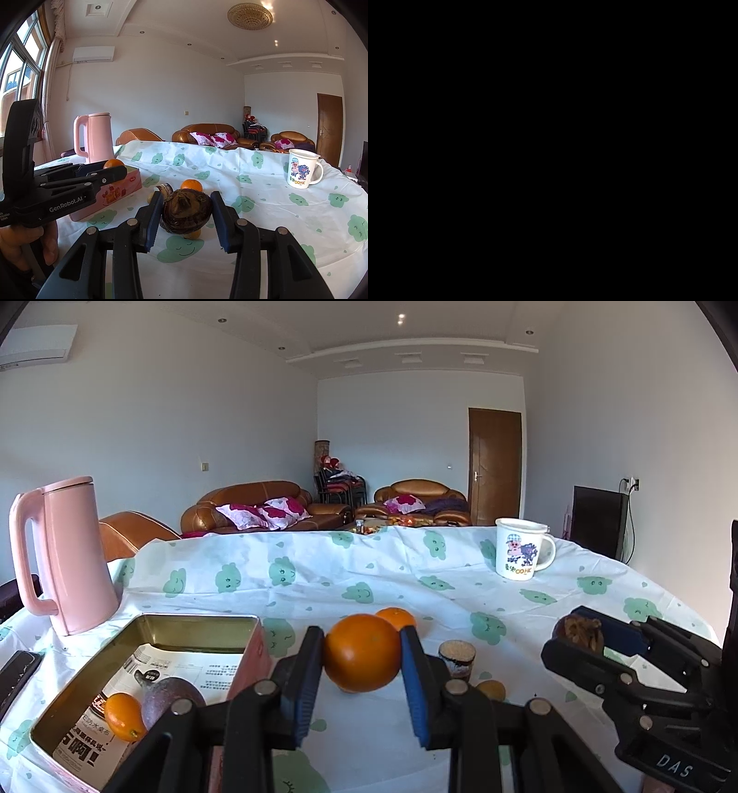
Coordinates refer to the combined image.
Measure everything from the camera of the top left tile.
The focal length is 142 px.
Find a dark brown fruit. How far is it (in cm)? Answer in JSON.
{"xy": [186, 212], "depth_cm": 9.7}
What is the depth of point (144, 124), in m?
2.62
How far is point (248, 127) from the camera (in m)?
3.95
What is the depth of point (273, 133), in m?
3.73
